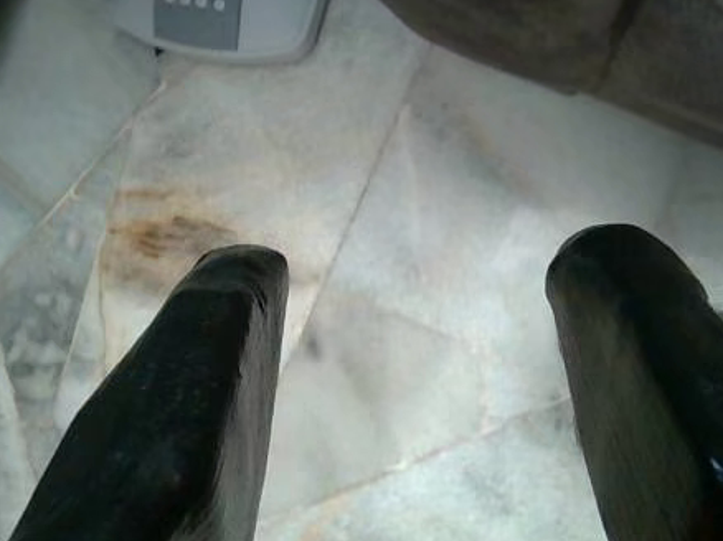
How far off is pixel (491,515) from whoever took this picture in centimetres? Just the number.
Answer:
62
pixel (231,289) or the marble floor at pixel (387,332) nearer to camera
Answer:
pixel (231,289)
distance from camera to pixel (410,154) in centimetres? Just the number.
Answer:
63
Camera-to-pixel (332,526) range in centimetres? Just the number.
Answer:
65
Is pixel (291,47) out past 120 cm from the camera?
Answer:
no
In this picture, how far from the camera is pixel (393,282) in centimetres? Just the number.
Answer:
64
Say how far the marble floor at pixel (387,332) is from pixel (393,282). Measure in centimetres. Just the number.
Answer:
5
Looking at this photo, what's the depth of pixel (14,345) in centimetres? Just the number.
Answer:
76
